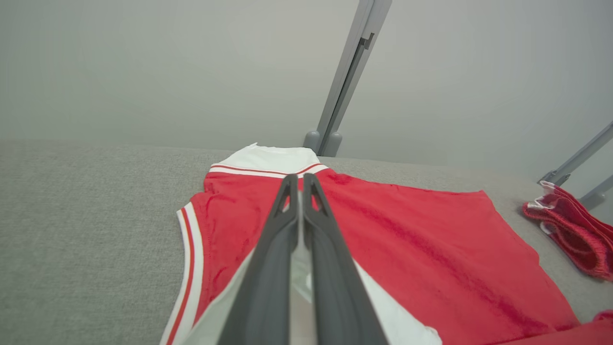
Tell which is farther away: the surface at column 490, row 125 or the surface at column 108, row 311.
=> the surface at column 490, row 125
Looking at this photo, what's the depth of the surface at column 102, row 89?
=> around 49.3 centimeters
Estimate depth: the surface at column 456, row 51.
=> around 56.6 centimeters
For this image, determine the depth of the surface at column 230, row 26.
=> around 45.4 centimeters
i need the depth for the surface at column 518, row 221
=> around 35.7 centimeters
